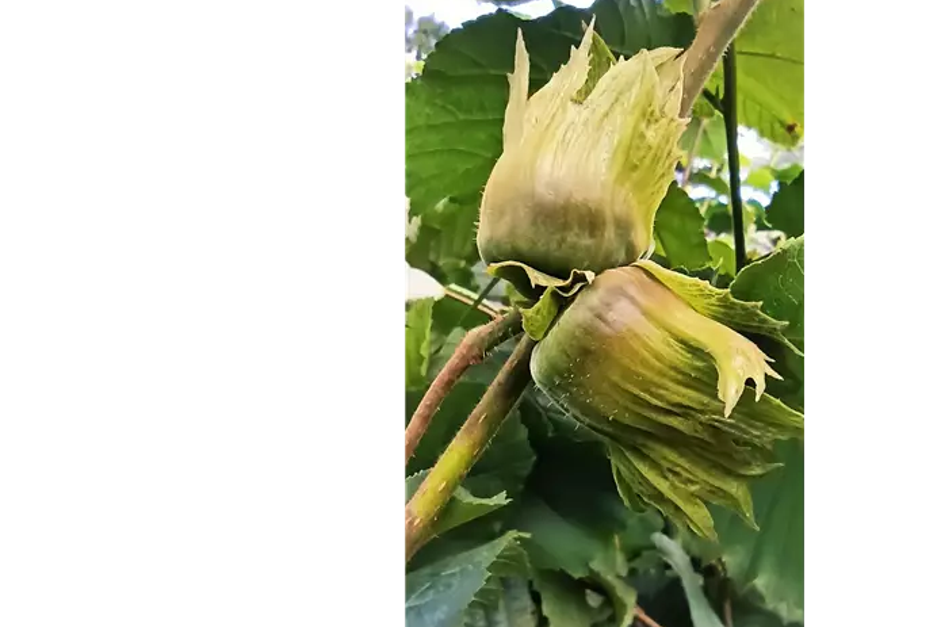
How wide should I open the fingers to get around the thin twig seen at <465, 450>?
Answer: 0.4cm
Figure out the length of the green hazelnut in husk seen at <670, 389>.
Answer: 3.5cm
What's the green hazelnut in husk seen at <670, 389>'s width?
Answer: 2.4cm
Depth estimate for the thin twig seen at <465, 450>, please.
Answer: 20.3cm
